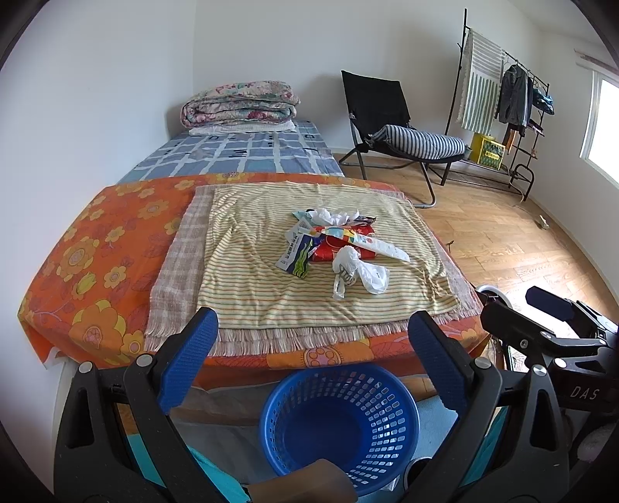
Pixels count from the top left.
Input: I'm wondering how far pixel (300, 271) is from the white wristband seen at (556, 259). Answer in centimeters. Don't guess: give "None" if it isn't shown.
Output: None
Input: Give a pixel on the folded quilt, and its distance along the optical axis in centimeters. Don't guess: give "None" if it isn't shown.
Output: (240, 103), 122 cm
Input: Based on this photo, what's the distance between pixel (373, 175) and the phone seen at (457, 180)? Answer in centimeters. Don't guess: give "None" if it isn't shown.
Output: None
Input: Can you see the crumpled white plastic bag? Answer yes or no.
Output: yes
Input: Where in the image can you see the black folding chair? Don't guess: give "None" if it isn't shown.
Output: (377, 100)
Input: So how far is pixel (250, 385) from pixel (301, 387)? Answer in centimeters.
Output: 10
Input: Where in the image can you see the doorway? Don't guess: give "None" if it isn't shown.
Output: None
